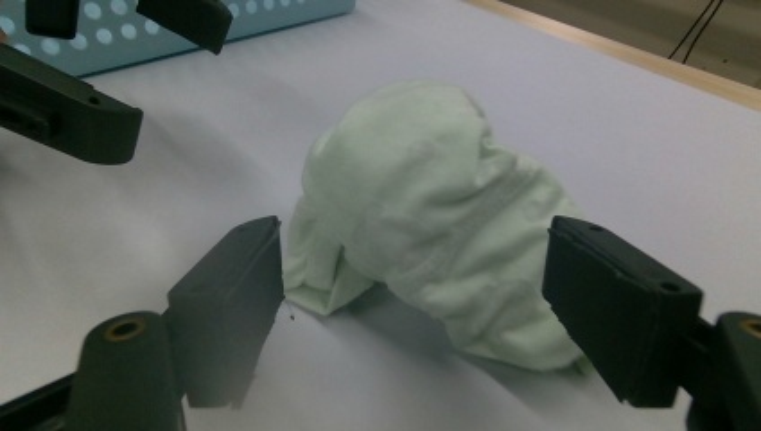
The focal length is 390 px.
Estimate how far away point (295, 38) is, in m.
0.320
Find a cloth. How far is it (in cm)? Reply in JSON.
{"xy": [429, 225], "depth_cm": 12.0}
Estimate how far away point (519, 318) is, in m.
0.127
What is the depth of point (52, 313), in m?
0.145
